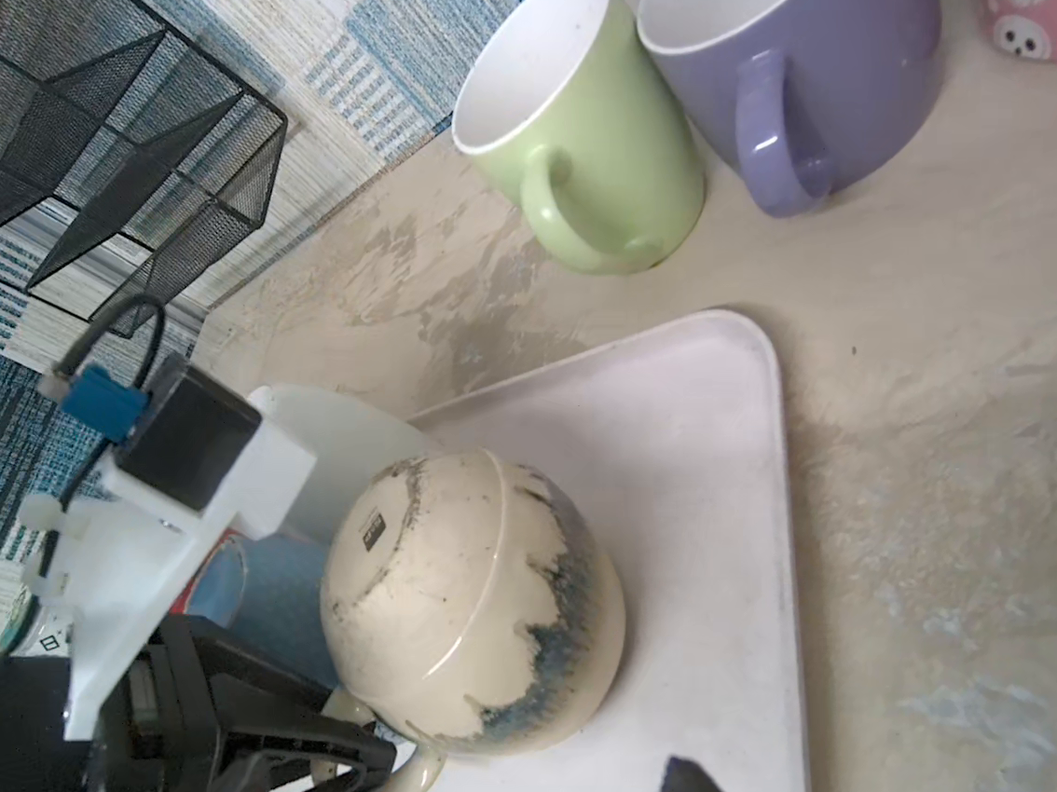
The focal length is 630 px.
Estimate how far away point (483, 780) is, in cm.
26.3
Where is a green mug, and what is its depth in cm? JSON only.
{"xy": [570, 129], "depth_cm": 24.4}
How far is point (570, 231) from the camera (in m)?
0.24
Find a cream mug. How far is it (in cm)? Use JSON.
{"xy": [471, 595], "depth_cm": 19.1}
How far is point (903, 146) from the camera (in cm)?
23.8
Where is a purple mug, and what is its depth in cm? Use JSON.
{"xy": [788, 13], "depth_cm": 19.2}
